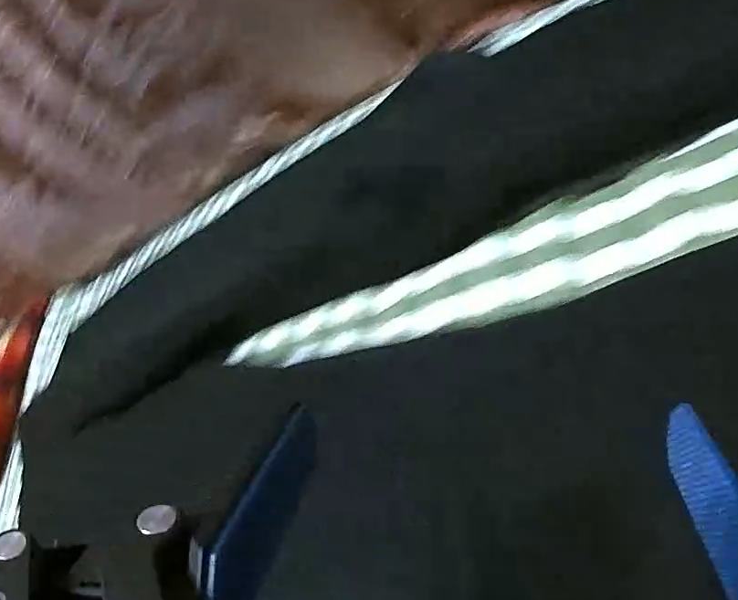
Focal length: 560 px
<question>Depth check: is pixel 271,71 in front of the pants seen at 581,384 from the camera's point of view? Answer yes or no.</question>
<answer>no</answer>
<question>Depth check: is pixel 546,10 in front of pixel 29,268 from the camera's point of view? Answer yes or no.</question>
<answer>yes</answer>
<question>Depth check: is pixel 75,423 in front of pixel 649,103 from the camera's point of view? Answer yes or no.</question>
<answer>no</answer>
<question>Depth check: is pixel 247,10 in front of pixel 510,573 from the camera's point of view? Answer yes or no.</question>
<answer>no</answer>
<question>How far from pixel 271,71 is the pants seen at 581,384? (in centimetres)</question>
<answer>39.5 centimetres</answer>
